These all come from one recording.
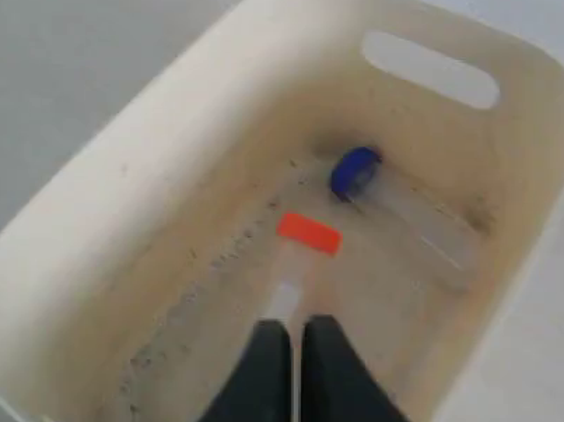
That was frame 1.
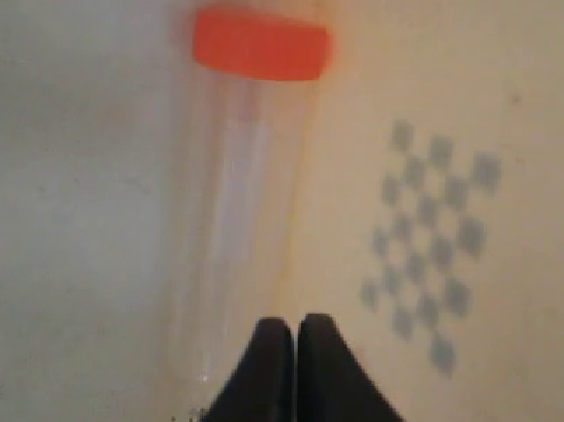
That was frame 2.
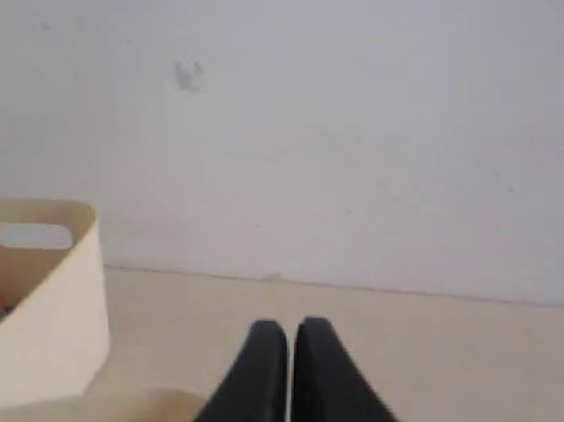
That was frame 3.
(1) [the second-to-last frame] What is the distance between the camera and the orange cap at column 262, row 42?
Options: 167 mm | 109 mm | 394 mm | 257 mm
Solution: 167 mm
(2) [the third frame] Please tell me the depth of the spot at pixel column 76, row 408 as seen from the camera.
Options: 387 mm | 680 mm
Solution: 387 mm
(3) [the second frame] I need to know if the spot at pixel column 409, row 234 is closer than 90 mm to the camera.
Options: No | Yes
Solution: No
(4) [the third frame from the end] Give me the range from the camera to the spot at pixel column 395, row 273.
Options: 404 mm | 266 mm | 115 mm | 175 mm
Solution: 404 mm
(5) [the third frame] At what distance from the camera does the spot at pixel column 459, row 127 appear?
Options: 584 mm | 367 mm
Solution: 584 mm
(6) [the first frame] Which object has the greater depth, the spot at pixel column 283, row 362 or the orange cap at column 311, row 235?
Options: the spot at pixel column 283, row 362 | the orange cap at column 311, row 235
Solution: the orange cap at column 311, row 235
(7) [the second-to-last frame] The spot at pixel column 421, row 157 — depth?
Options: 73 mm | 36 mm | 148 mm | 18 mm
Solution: 148 mm
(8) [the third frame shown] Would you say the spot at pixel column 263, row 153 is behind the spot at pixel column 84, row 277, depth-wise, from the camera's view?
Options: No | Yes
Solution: Yes
